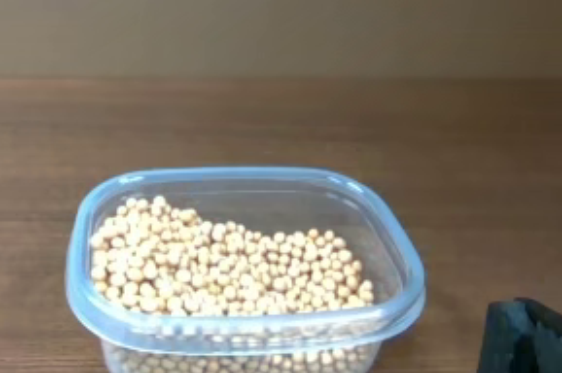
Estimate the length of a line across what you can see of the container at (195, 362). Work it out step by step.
True size ~ 15.5 cm
Edges: (67, 289), (424, 289)
Size in pixels = 424 - 67 = 357 px
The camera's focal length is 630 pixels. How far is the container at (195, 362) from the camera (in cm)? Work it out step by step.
Distance from the camera = focal length * true size / size in pixels = 630 * 15.5 / 357 = 27.4 cm
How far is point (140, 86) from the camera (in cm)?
62.0
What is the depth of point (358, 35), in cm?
64.6
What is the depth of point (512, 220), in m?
0.45
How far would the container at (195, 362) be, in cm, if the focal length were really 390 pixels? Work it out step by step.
Distance from the camera = focal length * true size / size in pixels = 390 * 15.5 / 357 = 16.9 cm
